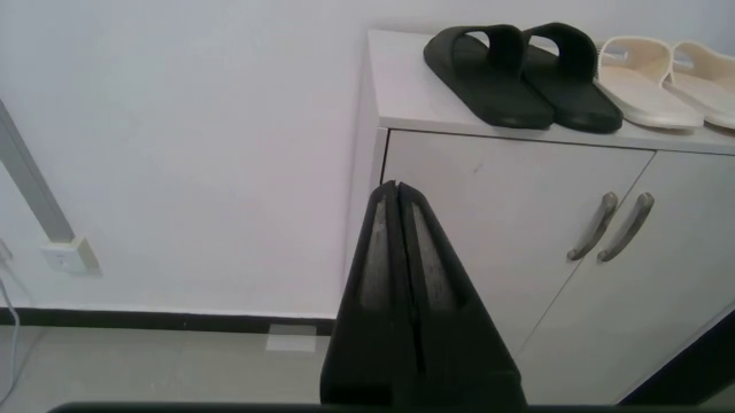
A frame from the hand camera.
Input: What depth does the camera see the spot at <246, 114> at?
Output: Approx. 552 mm.
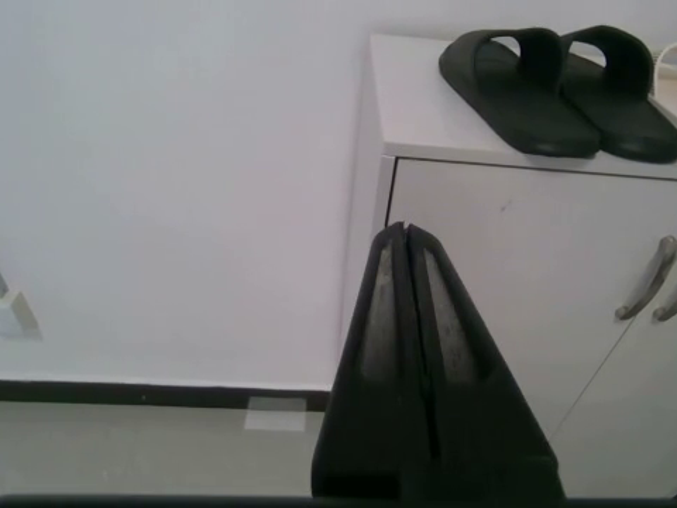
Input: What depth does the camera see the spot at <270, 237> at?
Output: Approx. 641 mm.
